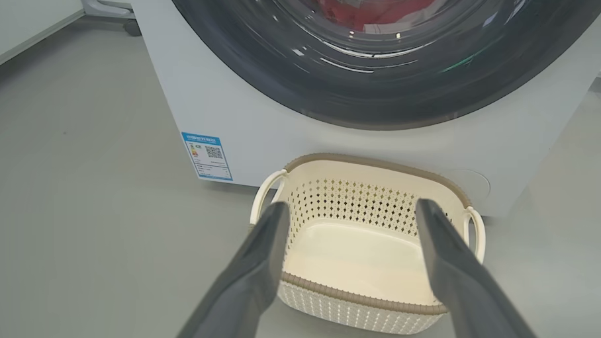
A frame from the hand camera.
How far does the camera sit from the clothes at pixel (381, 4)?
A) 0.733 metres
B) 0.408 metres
B) 0.408 metres

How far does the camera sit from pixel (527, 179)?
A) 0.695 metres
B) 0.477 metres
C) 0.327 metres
B) 0.477 metres

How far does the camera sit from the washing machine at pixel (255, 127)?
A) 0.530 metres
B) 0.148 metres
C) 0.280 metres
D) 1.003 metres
A) 0.530 metres

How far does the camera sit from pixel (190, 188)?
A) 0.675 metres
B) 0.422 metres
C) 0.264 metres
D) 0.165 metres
A) 0.675 metres

